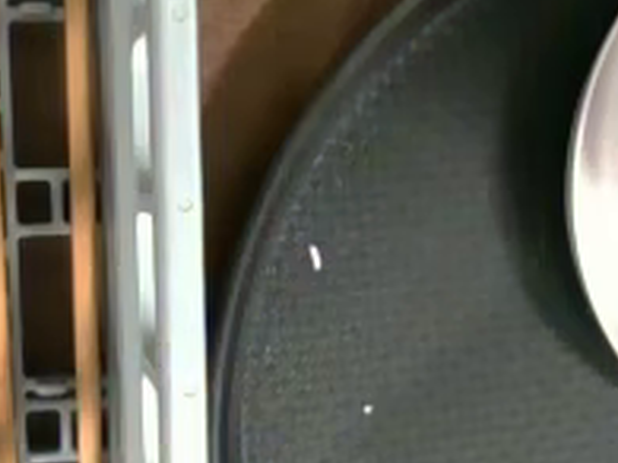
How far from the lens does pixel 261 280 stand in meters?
0.316

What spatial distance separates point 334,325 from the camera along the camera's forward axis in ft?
1.078

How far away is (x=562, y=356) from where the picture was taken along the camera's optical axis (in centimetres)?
35.0

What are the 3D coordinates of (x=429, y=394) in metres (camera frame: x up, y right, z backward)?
(-0.053, 0.038, -0.338)

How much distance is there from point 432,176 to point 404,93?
2.7 cm

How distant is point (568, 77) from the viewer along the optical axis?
345 millimetres

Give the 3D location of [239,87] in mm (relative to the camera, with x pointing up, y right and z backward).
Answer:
(44, -22, -320)

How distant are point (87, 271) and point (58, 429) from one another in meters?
0.049

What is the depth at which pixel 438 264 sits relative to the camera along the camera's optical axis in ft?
1.105

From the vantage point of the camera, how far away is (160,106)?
21.6cm

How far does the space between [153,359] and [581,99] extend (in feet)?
0.601

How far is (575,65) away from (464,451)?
0.130m

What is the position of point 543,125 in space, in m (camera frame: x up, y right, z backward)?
(0.033, 0.074, -0.343)

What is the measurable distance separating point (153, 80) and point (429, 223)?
141 millimetres

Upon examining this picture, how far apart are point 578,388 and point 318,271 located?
9.8 cm

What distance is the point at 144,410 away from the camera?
0.242m

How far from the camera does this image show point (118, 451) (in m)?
0.286

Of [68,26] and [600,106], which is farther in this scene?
[600,106]

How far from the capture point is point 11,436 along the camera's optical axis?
28.0 cm
